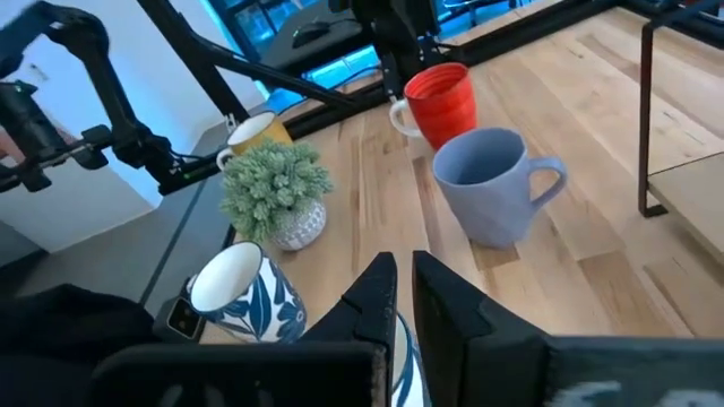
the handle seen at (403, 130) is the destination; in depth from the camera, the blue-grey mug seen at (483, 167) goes farther
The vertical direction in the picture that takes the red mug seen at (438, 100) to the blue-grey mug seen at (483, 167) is down.
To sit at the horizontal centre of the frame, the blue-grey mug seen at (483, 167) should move left.
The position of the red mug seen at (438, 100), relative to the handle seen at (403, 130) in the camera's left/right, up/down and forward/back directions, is 3.0cm to the right, 1.0cm up and 14.1cm back.
